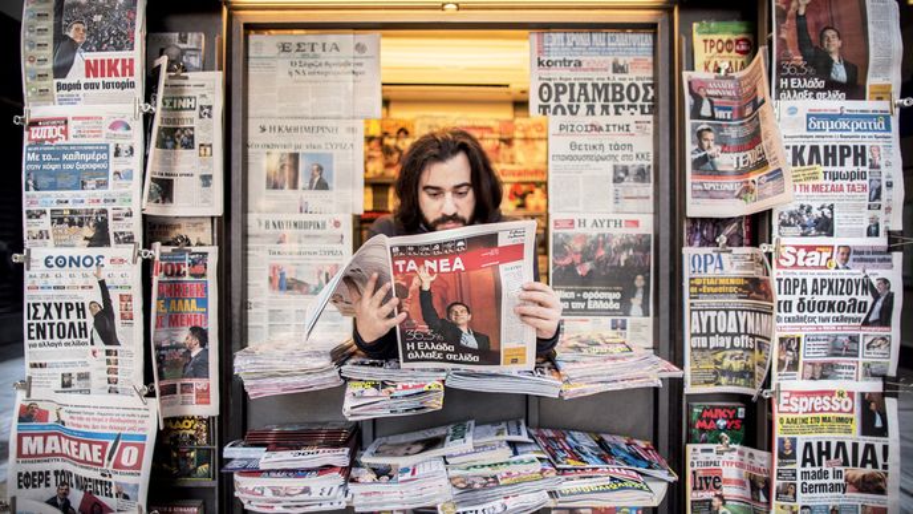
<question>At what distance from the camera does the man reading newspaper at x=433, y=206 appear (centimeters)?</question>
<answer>Around 147.2 cm.</answer>
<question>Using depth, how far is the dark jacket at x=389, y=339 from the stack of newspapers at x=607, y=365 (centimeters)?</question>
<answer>Around 49.8 cm.</answer>
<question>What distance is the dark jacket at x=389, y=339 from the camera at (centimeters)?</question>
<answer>Around 138.4 cm.</answer>
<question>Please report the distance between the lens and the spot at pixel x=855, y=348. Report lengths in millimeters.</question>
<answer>Around 1667 mm.</answer>
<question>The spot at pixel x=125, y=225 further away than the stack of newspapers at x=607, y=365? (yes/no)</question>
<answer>Yes.</answer>
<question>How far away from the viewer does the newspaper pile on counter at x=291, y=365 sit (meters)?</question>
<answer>Around 1.367 m.</answer>
